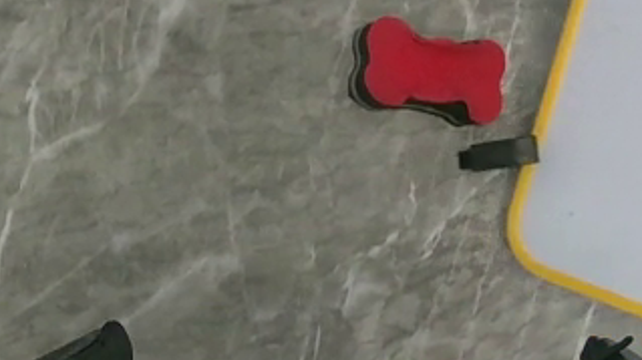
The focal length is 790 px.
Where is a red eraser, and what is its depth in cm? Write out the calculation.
Position in the image: (427, 73)
Edges: (421, 111), (436, 36)
Size in pixels = √((436 − 421)² + (111 − 36)²) = 76 px
True size ≈ 3.3 cm
Depth = focal length × true size / size in pixels = 790 × 3.3 / 76 = 34.3 cm
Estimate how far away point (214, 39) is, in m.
0.326
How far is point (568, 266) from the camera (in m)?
0.368
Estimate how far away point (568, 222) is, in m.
0.368
